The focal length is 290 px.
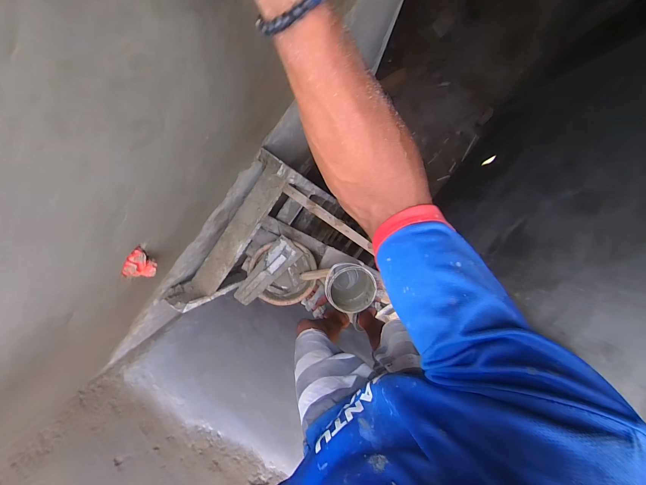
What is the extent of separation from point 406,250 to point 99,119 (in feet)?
0.996

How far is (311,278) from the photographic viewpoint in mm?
1135

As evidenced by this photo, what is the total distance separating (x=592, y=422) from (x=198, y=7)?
0.447 m

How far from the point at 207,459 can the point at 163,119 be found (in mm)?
822

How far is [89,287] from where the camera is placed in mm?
446

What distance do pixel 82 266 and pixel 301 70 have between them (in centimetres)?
39.9

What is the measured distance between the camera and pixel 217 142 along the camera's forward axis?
1.704 ft

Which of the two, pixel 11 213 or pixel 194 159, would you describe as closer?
pixel 11 213

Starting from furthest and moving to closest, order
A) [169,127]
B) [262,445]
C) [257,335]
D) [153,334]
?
1. [257,335]
2. [153,334]
3. [262,445]
4. [169,127]

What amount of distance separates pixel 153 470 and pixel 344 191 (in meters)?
0.792

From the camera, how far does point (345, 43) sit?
0.192 meters

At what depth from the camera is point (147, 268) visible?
0.537 metres

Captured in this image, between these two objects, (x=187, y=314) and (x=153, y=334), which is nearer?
(x=153, y=334)

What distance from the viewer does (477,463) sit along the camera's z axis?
18.4 centimetres

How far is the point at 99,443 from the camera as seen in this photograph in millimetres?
639

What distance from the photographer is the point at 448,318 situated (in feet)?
0.739

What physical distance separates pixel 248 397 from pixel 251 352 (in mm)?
238

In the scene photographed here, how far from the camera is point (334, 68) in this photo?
19.3cm

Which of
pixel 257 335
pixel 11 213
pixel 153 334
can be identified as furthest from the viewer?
pixel 257 335

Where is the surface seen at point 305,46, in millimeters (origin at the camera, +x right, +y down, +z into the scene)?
(-11, -124, 184)

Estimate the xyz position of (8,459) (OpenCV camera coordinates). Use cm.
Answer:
(-57.4, 39.6, 53.2)

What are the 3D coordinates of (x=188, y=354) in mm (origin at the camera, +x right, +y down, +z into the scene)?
(-472, 394, 1020)

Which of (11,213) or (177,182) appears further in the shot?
(177,182)
